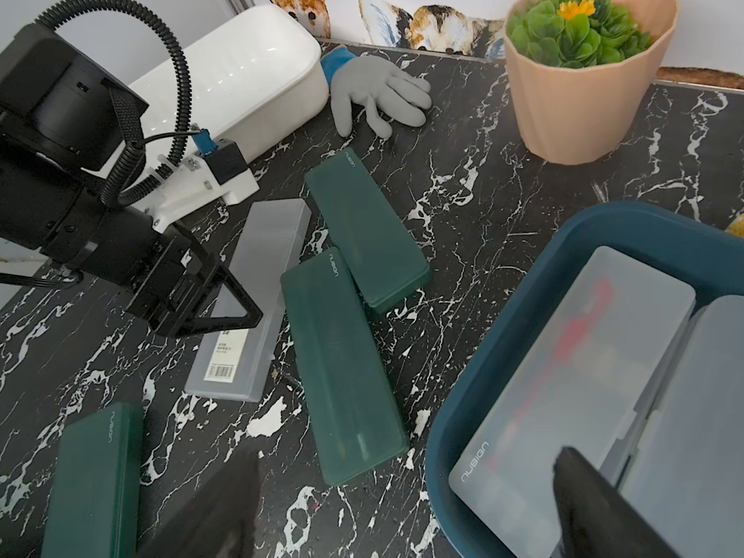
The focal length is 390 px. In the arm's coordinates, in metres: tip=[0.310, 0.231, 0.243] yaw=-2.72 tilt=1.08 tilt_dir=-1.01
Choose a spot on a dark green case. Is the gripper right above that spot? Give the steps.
Dark green case: pixel (95, 489)
Where the gripper would land: (482, 505)
Gap right in the picture ≈ -0.345 m
Gap up in the picture ≈ 0.015 m
Picture right, in the arm's axes = (cos(yaw), sin(yaw)) = (cos(-2.72), sin(-2.72)) = (-0.912, -0.409)
Picture up, in the arm's axes = (-sin(yaw), cos(yaw)) = (0.409, -0.912)
Move = gap right × picture right + gap up × picture up = -0.345 × (-0.912, -0.409) + 0.015 × (0.409, -0.912) = (0.321, 0.127) m
Goal = tip + move = (0.310, 0.231) + (0.321, 0.127) = (0.631, 0.358) m
Distance to move = √(0.321² + 0.127²) = 0.345 m
Lined up (within 0.02 m)? 0.345 ≥ 0.02, so no
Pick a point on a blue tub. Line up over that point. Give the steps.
Blue tub: pixel (731, 270)
Where the gripper would land: (482, 505)
Gap right in the picture ≈ 0.184 m
Gap up in the picture ≈ 0.126 m
Picture right, in the arm's axes = (cos(yaw), sin(yaw)) = (cos(-2.72), sin(-2.72)) = (-0.912, -0.409)
Picture up, in the arm's axes = (-sin(yaw), cos(yaw)) = (0.409, -0.912)
Move = gap right × picture right + gap up × picture up = 0.184 × (-0.912, -0.409) + 0.126 × (0.409, -0.912) = (-0.116, -0.190) m
Goal = tip + move = (0.310, 0.231) + (-0.116, -0.190) = (0.194, 0.041) m
Distance to move = √((-0.116)² + (-0.190)²) = 0.223 m
Lined up before the move (within 0.02 m)? 0.223 ≥ 0.02, so no
